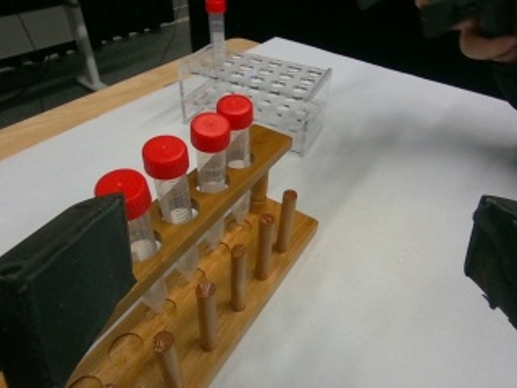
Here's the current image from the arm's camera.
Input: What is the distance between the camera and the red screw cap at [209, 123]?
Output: 0.180 metres
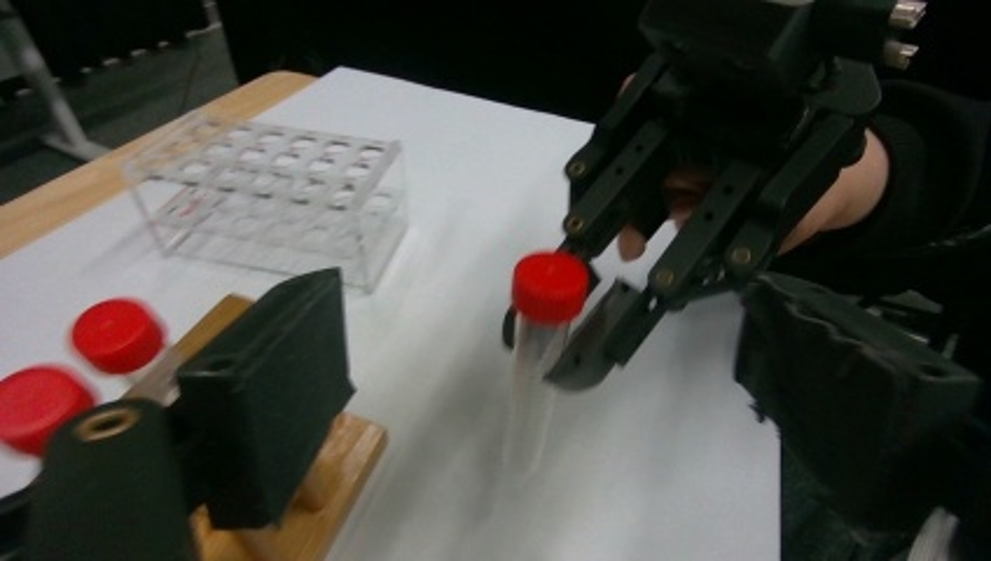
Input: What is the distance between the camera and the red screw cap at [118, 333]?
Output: 0.141 metres
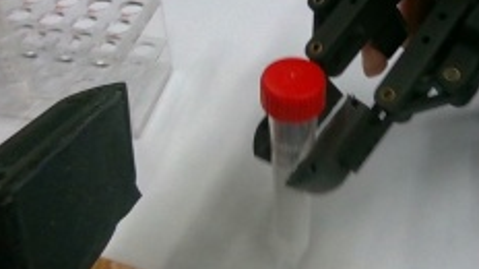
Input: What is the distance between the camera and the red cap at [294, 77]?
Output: 0.144 metres
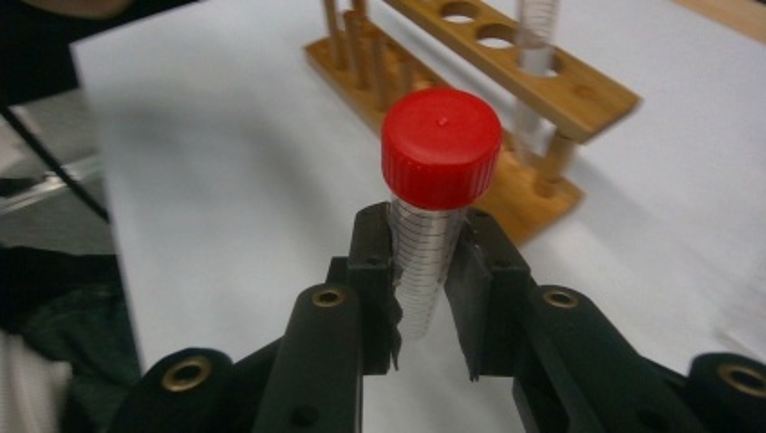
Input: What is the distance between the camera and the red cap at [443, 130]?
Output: 0.055 metres
